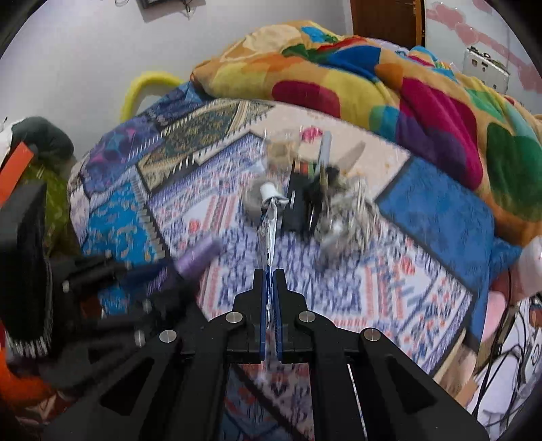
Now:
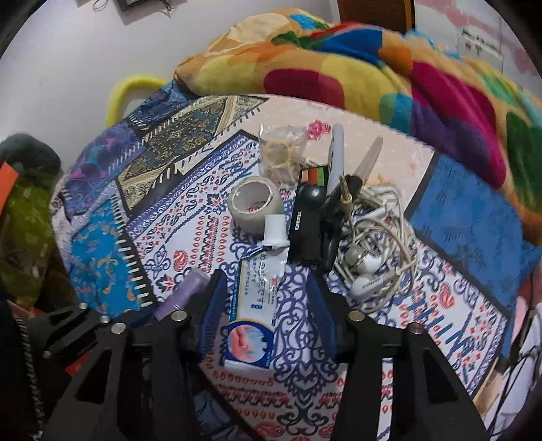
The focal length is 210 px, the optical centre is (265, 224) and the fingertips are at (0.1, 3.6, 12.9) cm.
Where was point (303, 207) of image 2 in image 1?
[292, 186]
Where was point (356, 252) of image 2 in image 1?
[328, 220]
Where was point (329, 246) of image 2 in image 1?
[312, 213]
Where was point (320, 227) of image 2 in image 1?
[304, 197]
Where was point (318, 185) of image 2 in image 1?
[308, 177]
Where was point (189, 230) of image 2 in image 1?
[203, 206]
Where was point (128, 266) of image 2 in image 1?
[146, 234]
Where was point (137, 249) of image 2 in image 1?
[156, 220]
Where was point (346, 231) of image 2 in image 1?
[323, 207]
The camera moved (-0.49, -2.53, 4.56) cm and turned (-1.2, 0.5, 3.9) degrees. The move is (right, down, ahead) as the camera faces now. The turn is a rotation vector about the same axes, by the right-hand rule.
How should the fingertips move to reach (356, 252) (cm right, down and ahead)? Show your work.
Same point in image 1: (328, 220)
Lens distortion: small
Corrected for the turn = (328, 220) rotated by (1.2, -0.5, -3.9) degrees = (325, 211)
Shift in y = 211 - 252 = -41 px
Pixels from centre = 211 - 224 = -13 px
Depth = (focal length * move down - pixels from centre * move ahead) / shift = (210 * (-2.53) - (-13) * 4.56) / (-41) = (-531.3 - (-59.28)) / (-41) = -472.02 / (-41) = 11.5 cm
Right of the camera ≈ 5.4 cm
Down from the camera ≈ 1.6 cm
From the fingertips = (right, down, depth) - fingertips = (5.4, 1.6, 11.5) - (0.1, 3.6, 12.9) = (5.3, -2.0, -1.4) cm
If I closed now, would that point be between the fingertips? no
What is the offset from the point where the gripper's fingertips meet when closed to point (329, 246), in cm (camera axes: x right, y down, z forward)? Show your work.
Same point in image 1: (312, 213)
Lens distortion: small
Corrected for the turn = (312, 213) rotated by (1.2, -0.5, -3.9) degrees = (309, 206)
Shift in y = 206 - 246 = -40 px
Pixels from centre = 206 - 224 = -18 px
Depth = (focal length * move down - pixels from centre * move ahead) / shift = (210 * (-2.53) - (-18) * 4.56) / (-40) = (-531.3 - (-82.08)) / (-40) = -449.22 / (-40) = 11.2 cm
Right of the camera ≈ 3.6 cm
Down from the camera ≈ 1.2 cm
From the fingertips = (right, down, depth) - fingertips = (3.6, 1.2, 11.2) - (0.1, 3.6, 12.9) = (3.5, -2.4, -1.7) cm
If I closed now, would that point be between the fingertips? no
